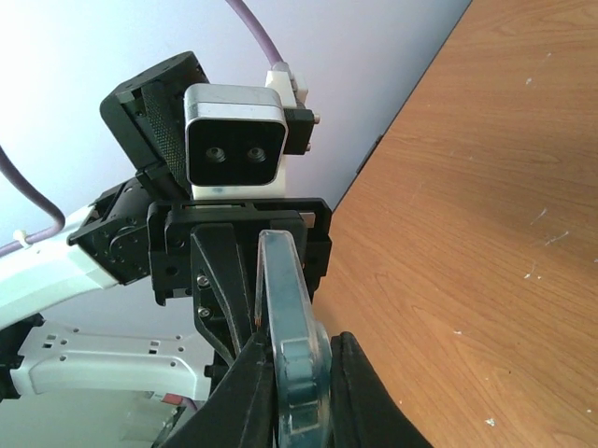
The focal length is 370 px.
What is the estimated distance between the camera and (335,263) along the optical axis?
58.4 cm

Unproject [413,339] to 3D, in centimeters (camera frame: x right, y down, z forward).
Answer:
(12.5, 12.7, 39.6)

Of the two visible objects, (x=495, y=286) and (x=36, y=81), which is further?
(x=36, y=81)

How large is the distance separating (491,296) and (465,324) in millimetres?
36

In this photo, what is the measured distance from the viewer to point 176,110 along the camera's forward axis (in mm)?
221

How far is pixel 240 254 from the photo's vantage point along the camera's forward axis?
0.555ft

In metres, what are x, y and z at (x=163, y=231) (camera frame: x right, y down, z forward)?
(-0.071, 0.005, 0.191)

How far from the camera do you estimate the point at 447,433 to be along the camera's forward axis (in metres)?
0.319

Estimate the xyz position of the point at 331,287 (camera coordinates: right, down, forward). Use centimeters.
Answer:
(5.0, 10.0, 56.6)

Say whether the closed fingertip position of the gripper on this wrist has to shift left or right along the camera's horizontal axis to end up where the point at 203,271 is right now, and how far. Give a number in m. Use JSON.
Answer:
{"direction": "left", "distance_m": 0.048}

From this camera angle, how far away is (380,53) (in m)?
0.667

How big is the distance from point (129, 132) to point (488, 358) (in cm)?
34.1

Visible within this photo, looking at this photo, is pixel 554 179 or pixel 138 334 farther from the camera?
pixel 138 334

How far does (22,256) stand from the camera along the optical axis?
0.960 feet

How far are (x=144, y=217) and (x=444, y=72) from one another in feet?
1.718

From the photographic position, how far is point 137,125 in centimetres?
23.4

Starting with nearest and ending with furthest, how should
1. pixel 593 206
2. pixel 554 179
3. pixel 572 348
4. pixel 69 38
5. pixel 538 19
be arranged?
1. pixel 572 348
2. pixel 593 206
3. pixel 554 179
4. pixel 538 19
5. pixel 69 38

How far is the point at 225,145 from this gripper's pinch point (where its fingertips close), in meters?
0.094

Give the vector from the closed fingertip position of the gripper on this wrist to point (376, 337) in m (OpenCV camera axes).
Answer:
(0.092, 0.107, 0.347)

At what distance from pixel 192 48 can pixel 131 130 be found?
410 mm

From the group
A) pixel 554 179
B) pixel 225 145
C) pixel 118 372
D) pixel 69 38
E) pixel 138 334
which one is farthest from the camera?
pixel 138 334

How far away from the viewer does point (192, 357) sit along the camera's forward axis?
39.9cm

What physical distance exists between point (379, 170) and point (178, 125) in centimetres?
43.0

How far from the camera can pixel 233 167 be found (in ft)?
0.550

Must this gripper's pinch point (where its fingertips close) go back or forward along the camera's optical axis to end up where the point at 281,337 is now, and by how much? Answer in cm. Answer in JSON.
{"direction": "back", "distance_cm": 1.7}

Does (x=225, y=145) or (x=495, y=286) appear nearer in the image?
(x=225, y=145)

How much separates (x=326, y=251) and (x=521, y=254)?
221 mm
